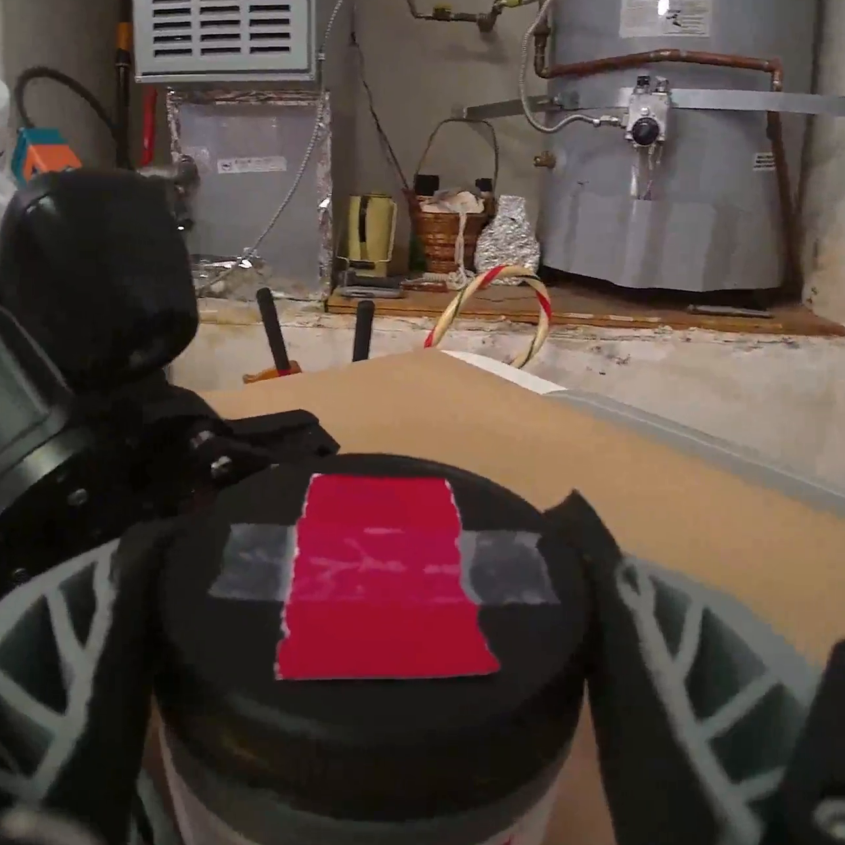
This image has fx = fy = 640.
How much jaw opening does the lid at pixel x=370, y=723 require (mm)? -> 59
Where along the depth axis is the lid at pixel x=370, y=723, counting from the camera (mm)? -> 73
